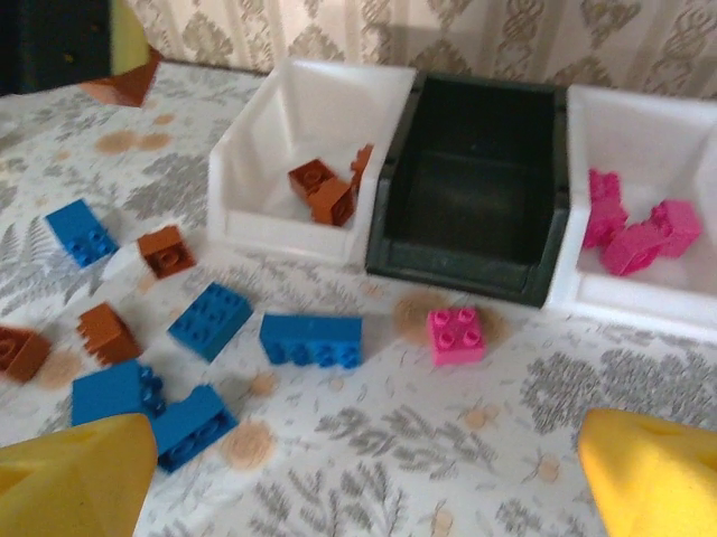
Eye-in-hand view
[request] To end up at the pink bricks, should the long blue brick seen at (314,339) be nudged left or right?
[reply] right
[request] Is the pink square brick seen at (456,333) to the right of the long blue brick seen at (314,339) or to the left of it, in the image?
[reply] right
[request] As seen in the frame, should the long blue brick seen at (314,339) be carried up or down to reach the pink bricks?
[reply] up
